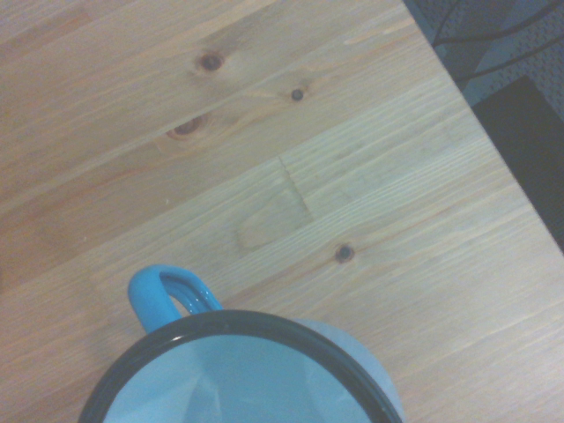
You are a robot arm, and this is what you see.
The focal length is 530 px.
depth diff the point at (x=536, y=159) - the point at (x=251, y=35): 9.6 inches
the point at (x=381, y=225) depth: 12.3 inches
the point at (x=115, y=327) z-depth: 12.2 inches
